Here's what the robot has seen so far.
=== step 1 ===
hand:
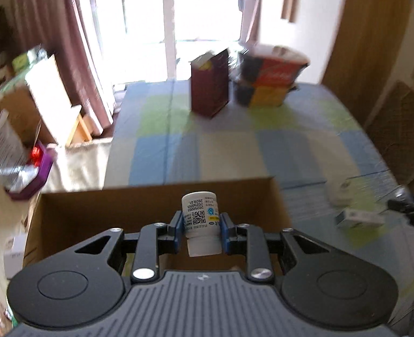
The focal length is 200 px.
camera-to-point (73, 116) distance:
1048 millimetres
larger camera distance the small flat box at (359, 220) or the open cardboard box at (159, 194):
the small flat box
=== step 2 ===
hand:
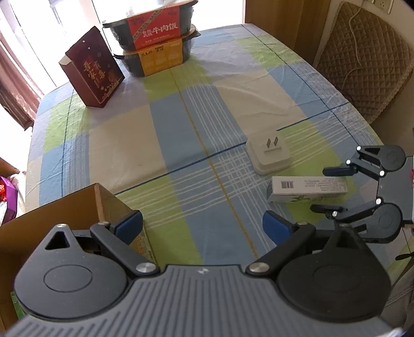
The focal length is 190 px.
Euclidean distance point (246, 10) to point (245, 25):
61 millimetres
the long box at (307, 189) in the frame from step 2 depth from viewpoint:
236 millimetres
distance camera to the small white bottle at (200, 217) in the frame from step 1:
130 millimetres
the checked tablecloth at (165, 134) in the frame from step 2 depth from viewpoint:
342 millimetres
